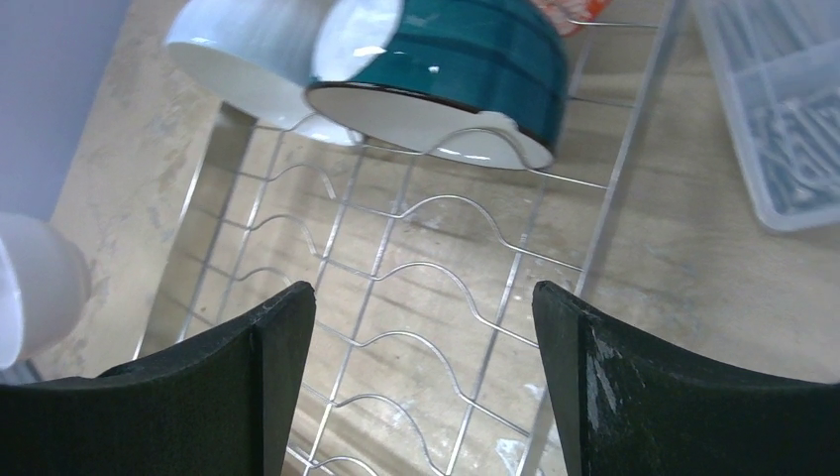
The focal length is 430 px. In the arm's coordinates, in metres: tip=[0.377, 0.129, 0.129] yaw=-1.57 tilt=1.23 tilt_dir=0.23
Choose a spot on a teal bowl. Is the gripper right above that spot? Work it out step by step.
Teal bowl: pixel (436, 69)
Where the gripper would land: (534, 317)
Error right in the image ≈ 0.016 m, ignoring height (the point only appears left of the landing spot because of the viewpoint)
Error up in the image ≈ 0.071 m
Image right, in the arm's axes = (cos(yaw), sin(yaw)) = (cos(-1.57), sin(-1.57)) = (0.001, -1.000)
Image up, in the arm's axes = (-sin(yaw), cos(yaw)) = (1.000, 0.001)
Move = error right * image right + error up * image up = 0.016 * (0.001, -1.000) + 0.071 * (1.000, 0.001) = (0.071, -0.016) m
New position = tip + move = (0.377, 0.129) + (0.071, -0.016) = (0.448, 0.113) m
Distance to move = sqrt(0.071^2 + (-0.016)^2) = 0.073 m
Lined up (within 0.02 m)? 0.073 >= 0.02, so no
